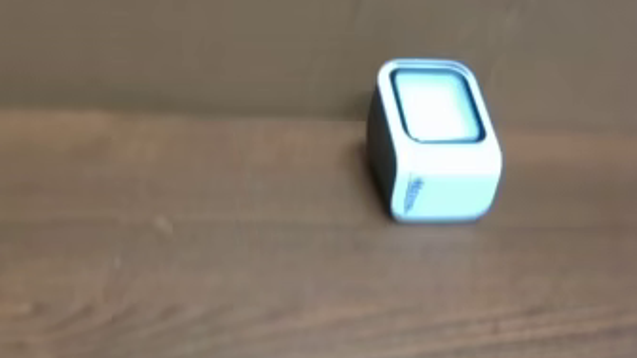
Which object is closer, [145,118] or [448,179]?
[448,179]

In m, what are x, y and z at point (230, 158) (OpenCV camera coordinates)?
(-0.082, -0.019, 0.566)

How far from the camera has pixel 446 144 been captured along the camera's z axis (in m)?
0.519

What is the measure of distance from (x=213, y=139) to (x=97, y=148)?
0.109 m

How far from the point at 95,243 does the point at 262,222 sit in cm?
13.4

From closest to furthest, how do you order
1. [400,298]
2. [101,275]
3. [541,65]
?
[101,275] < [400,298] < [541,65]

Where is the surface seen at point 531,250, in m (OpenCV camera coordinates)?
(0.172, 0.060, 0.527)

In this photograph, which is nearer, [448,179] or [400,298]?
[400,298]

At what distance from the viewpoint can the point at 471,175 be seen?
0.515 metres

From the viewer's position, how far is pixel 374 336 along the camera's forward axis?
1.397ft

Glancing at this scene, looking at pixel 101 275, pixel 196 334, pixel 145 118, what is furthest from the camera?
pixel 145 118

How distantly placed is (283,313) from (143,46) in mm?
309

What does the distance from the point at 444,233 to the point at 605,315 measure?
0.428ft

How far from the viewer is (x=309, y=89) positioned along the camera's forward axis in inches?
25.13

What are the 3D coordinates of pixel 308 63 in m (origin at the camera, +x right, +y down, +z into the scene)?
(-0.012, -0.113, 0.621)

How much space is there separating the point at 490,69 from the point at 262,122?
234 millimetres

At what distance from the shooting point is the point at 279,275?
457 millimetres

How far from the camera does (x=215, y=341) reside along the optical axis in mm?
399

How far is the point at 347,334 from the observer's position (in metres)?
0.423

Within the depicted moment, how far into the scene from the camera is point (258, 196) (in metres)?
0.529

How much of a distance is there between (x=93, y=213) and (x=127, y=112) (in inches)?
6.11

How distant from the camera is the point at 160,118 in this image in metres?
0.605

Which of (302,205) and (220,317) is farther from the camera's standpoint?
(302,205)
